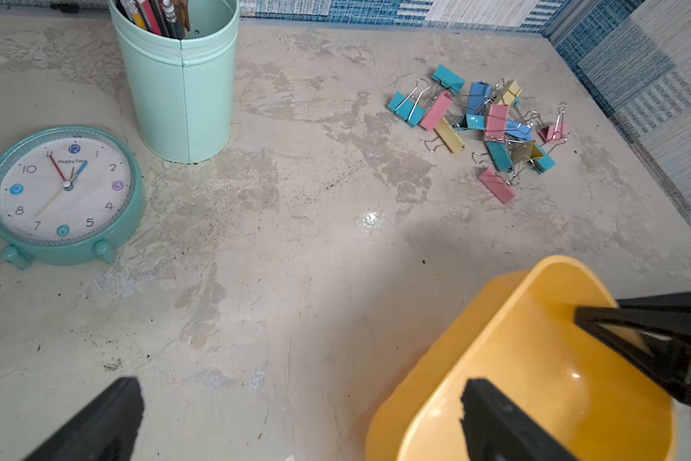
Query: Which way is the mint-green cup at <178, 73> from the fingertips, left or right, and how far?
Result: 104mm to the left
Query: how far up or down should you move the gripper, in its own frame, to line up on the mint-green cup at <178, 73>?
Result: 52mm up
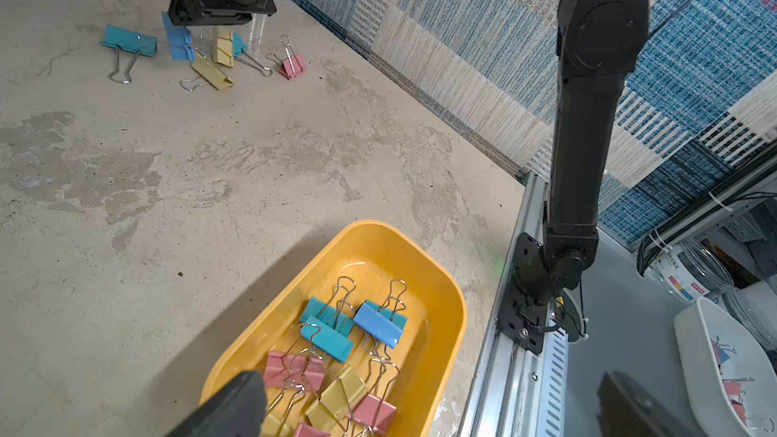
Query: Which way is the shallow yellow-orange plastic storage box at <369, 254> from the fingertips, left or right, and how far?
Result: 79mm to the left
